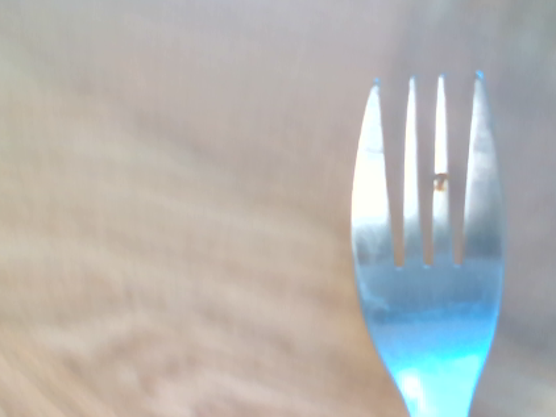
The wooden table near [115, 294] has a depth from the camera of 17.5 centimeters.
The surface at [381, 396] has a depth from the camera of 16.9 centimeters.
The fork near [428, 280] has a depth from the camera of 16.4 centimeters.
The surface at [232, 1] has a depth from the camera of 17.3 centimeters.
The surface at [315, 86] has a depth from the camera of 17.1 centimeters.
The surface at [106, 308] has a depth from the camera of 17.5 centimeters.
